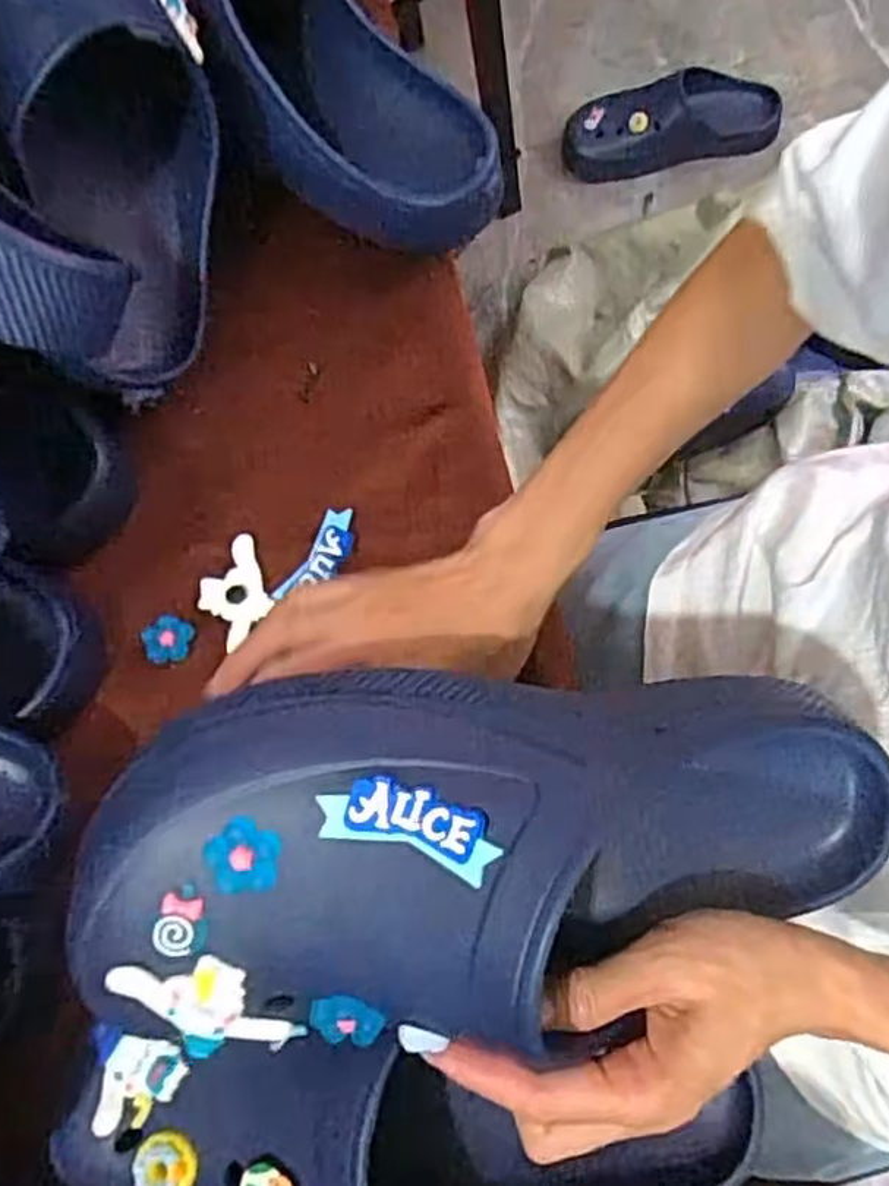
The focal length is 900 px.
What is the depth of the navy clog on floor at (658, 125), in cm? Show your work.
Edges: (560, 147), (782, 101)
Actual size ≈ 31.0 cm
Size in the image = √((782 - 560)² + (147 - 101)²) = 227 px
Distance = focal length × actual size / size in the image = 900 × 31.0 / 227 = 122.9 cm
